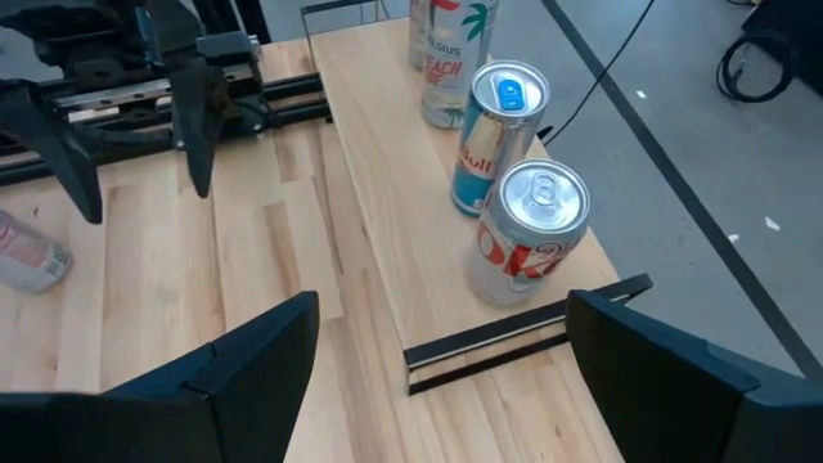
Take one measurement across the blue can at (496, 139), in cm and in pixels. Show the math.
Real size: about 4.9 cm
Edges: (462, 132), (528, 146)
Size in pixels = sqrt((528 - 462)^2 + (146 - 132)^2) = 67 px
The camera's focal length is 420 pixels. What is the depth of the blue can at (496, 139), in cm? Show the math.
Distance from the camera = focal length * real size / size in pixels = 420 * 4.9 / 67 = 30.7 cm
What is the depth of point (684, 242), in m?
1.444
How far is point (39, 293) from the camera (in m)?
0.497
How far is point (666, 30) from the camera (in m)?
1.964
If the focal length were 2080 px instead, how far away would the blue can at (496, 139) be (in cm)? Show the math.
Distance from the camera = focal length * real size / size in pixels = 2080 * 4.9 / 67 = 152.1 cm
